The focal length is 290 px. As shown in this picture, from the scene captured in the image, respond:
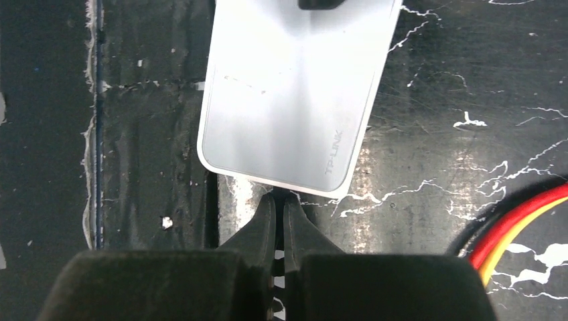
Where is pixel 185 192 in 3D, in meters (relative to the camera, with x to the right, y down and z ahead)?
(-0.054, 0.016, 0.159)

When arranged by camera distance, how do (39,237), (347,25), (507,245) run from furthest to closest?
(39,237)
(507,245)
(347,25)

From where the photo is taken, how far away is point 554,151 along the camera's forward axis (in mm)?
146

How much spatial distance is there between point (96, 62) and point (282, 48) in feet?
0.359

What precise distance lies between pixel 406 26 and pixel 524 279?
0.470 ft

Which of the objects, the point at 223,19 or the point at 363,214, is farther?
the point at 363,214

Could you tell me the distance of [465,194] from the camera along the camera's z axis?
148 mm

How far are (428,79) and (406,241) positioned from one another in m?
0.084

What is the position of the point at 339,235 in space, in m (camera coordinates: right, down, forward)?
(0.029, 0.037, 0.151)

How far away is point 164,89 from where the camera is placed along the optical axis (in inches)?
6.24

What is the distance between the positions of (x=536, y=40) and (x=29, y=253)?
0.958 ft

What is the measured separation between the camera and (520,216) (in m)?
0.137

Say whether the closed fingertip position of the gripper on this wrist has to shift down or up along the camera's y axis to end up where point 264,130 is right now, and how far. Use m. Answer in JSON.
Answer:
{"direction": "up", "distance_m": 0.032}

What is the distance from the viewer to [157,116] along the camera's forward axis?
6.28 inches

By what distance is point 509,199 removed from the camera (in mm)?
147

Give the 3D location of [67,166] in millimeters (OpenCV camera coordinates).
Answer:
(-119, 1, 158)

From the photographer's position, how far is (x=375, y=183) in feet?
0.493

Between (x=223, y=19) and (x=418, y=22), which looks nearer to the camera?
(x=223, y=19)

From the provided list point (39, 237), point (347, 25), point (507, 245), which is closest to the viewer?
point (347, 25)

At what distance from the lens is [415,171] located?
0.149 meters

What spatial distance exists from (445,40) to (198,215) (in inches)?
6.27

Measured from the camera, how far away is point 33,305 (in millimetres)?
159

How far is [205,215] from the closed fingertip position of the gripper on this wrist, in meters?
0.038

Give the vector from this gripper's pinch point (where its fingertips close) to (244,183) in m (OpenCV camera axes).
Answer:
(-0.013, -0.007, 0.005)

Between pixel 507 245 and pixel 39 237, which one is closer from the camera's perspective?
pixel 507 245

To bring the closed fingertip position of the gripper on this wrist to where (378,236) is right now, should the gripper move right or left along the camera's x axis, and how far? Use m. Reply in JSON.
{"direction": "right", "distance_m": 0.057}

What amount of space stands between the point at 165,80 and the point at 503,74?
0.178 metres
